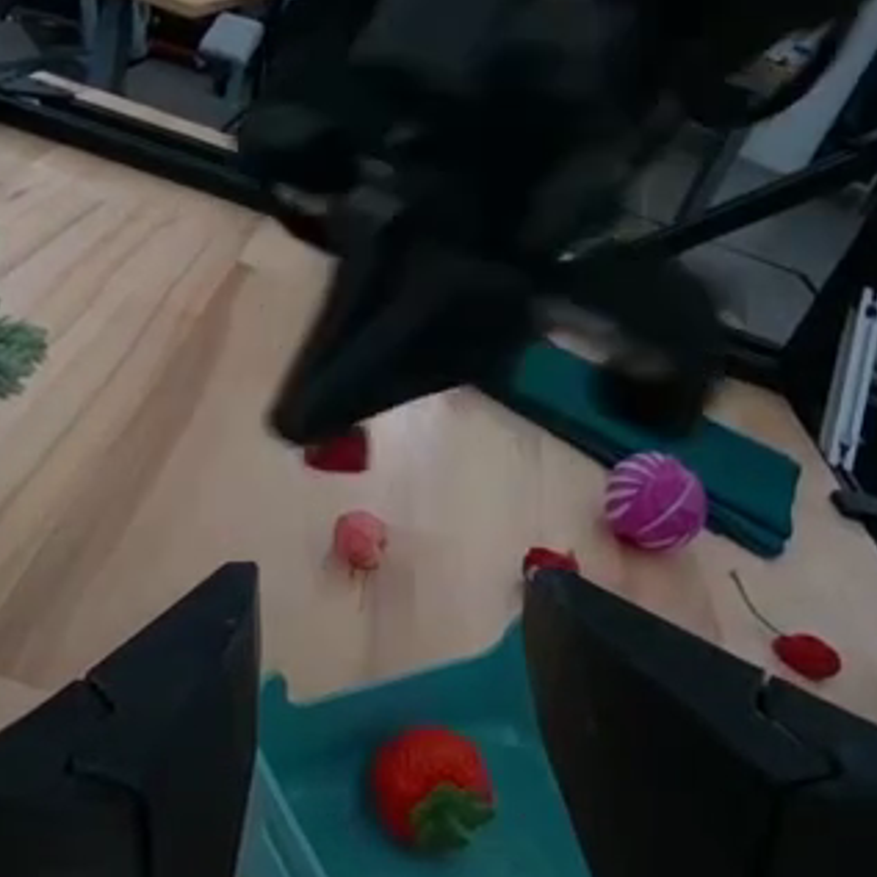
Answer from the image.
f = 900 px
[request] Estimate the large strawberry at [430, 776]'s real width, not how big it looks in the image. I need it in cm.
[reply] approximately 3.9 cm
[request] The large strawberry at [430, 776] is how far from the camera, in cm?
[reply] approximately 29.2 cm
